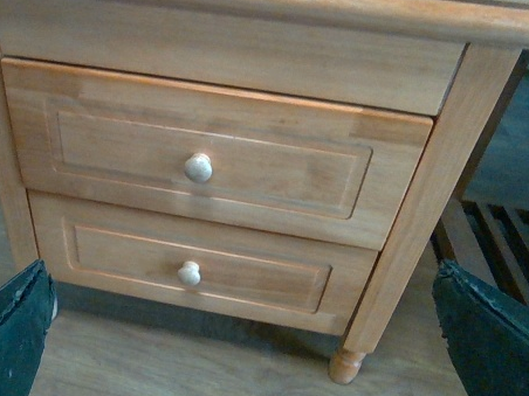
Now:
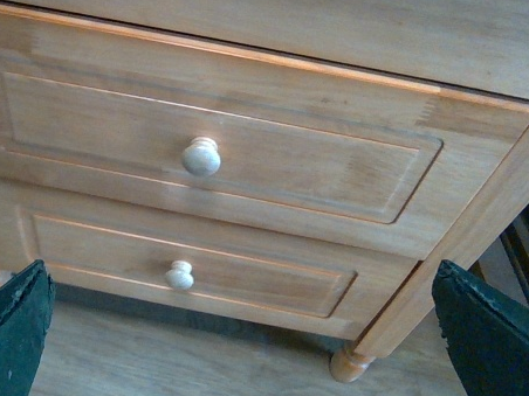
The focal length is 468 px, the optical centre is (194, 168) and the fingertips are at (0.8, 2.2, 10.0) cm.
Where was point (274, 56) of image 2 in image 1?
[243, 92]
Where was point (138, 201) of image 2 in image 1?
[154, 208]
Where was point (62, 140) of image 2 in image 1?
[98, 161]
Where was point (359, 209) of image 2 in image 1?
[322, 207]
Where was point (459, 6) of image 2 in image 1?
[361, 52]
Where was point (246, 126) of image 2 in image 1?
[229, 144]
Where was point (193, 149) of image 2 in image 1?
[192, 161]
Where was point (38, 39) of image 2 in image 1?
[83, 87]
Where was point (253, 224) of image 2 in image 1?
[243, 225]
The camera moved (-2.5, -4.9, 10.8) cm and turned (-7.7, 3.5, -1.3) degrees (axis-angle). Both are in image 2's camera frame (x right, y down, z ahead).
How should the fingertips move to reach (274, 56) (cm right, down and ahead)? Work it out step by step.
In image 1: (243, 92)
Lens distortion: small
Corrected for the turn = (243, 92) rotated by (7.7, -3.5, 1.3) degrees = (218, 27)
Parallax in x = 218 - 274 = -56 px
Pixels from centre = 218 - 194 = 24 px
Depth = (focal length * move right - pixels from centre * move ahead) / parallax = (468 * (-2.5) - 24 * 10.8) / (-56) = (-1170 - 259.2) / (-56) = -1429.2 / (-56) = 25.5 cm
Right of the camera = (x - centre x) * depth / focal length = (274 - 194) * 25.5 / 468 = 4.4 cm
Down from the camera = (y - centre y) * depth / focal length = (56 - 168) * 25.5 / 468 = -6.1 cm
From the fingertips = (right, down, depth) - fingertips = (4.4, -6.1, 25.5) - (0.8, 2.2, 10.0) = (3.6, -8.3, 15.5) cm
Would the fingertips close on that exact spot? no
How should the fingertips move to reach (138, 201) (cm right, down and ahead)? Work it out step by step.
In image 1: (154, 208)
Lens distortion: small
Corrected for the turn = (154, 208) rotated by (7.7, -3.5, 1.3) degrees = (125, 144)
Parallax in y = 144 - 201 = -57 px
Pixels from centre = 144 - 168 = -24 px
Depth = (focal length * move down - pixels from centre * move ahead) / parallax = (468 * (-4.9) - (-24) * 10.8) / (-57) = (-2293.2 - (-259.2)) / (-57) = -2034 / (-57) = 35.7 cm
Right of the camera = (x - centre x) * depth / focal length = (138 - 194) * 35.7 / 468 = -4.3 cm
Down from the camera = (y - centre y) * depth / focal length = (201 - 168) * 35.7 / 468 = 2.5 cm
From the fingertips = (right, down, depth) - fingertips = (-4.3, 2.5, 35.7) - (0.8, 2.2, 10.0) = (-5.1, 0.3, 25.7) cm
Would the fingertips close on that exact spot? no
